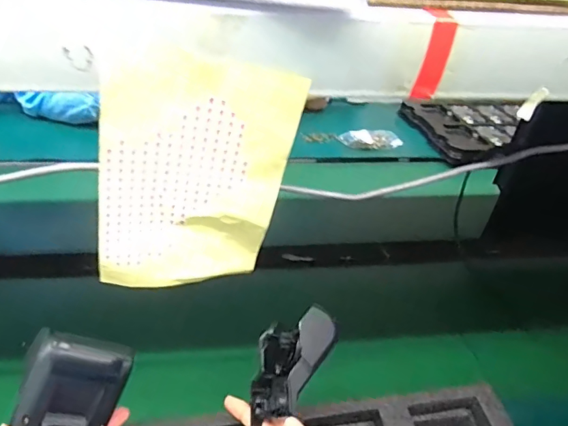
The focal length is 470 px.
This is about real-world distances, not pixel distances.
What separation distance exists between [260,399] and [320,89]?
27.4 centimetres

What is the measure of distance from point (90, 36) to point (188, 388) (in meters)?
0.510

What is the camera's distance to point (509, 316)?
78.3cm

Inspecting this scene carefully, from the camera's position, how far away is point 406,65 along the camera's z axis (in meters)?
0.303

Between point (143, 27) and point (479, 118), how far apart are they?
1.205 m

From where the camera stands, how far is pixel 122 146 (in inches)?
11.69

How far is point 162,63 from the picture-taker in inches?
10.73

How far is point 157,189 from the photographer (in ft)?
1.062

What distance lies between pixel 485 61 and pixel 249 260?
224 mm

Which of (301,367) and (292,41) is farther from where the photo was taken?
(301,367)

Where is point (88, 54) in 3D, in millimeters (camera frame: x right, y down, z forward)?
(-112, -91, 266)

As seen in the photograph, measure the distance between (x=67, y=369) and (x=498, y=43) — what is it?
380 millimetres

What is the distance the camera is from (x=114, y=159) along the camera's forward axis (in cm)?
30.0

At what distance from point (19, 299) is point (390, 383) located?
2.059ft

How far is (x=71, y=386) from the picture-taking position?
1.155 feet

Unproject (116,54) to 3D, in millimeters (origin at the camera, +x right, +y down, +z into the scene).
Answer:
(-96, -91, 266)

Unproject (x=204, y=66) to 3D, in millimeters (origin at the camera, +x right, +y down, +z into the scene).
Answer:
(-48, -87, 279)

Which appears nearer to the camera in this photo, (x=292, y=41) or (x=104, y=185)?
(x=292, y=41)

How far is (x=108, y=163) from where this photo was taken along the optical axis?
0.986 ft

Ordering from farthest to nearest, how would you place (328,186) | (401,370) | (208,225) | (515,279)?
(328,186), (515,279), (401,370), (208,225)

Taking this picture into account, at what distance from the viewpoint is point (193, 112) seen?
0.296 metres

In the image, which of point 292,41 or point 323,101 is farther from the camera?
point 323,101

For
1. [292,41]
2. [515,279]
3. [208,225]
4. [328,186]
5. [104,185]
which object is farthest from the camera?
[328,186]
